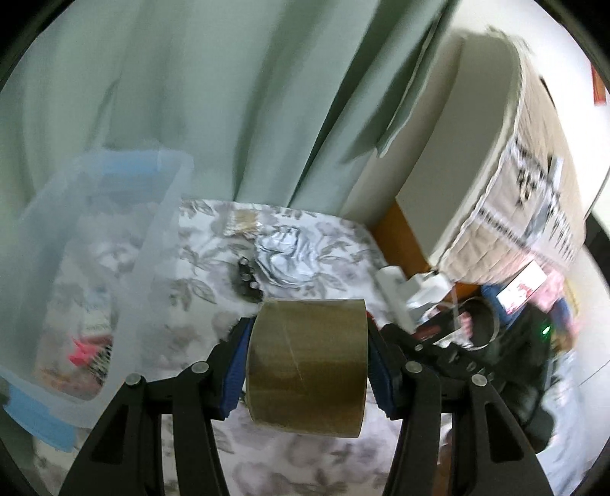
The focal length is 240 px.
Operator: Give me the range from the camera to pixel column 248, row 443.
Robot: 0.196 m
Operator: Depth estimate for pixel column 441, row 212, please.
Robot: 0.353 m
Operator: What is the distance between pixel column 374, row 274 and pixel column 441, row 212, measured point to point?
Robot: 0.178 m
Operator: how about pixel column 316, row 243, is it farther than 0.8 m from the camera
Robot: No
